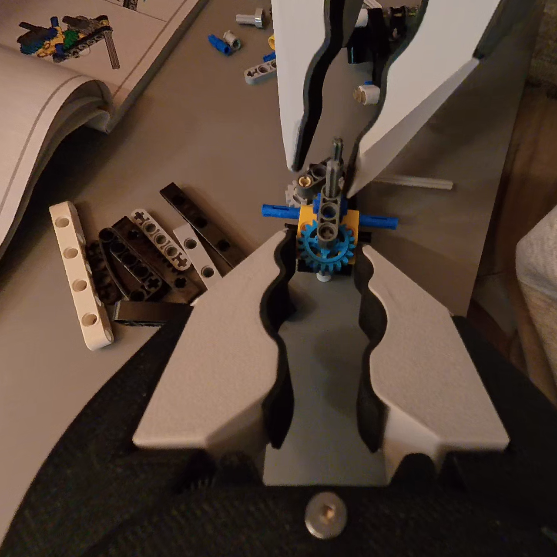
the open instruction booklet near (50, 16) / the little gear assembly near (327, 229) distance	214 mm.
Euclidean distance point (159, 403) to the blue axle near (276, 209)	91 mm.
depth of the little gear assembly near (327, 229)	125 mm.
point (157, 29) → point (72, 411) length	205 mm.
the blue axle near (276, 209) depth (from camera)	145 mm.
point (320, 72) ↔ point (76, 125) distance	119 mm.
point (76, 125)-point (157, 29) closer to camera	Point (76, 125).
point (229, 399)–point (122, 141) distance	168 mm.
